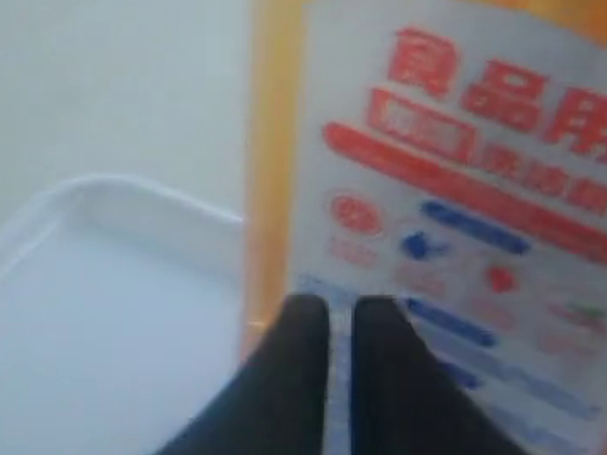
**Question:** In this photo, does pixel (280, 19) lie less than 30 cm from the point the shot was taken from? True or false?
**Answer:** False

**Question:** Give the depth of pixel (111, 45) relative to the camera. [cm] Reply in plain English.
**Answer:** The distance between the lens and pixel (111, 45) is 43.1 cm.

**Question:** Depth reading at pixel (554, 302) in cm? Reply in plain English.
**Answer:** The camera sees pixel (554, 302) at a depth of 13.4 cm.

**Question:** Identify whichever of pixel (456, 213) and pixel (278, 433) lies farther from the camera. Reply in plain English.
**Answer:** Depth comparison of pixel (456, 213) and pixel (278, 433): the farther is pixel (456, 213).

